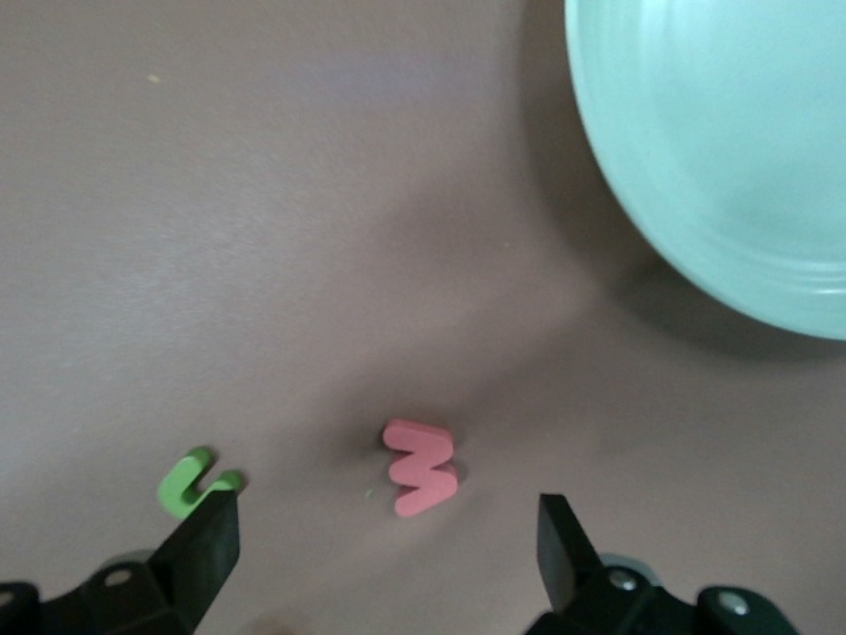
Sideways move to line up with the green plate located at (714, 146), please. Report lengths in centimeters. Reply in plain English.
Estimate: 10.5cm right.

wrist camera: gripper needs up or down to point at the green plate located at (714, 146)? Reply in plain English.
I'd say up.

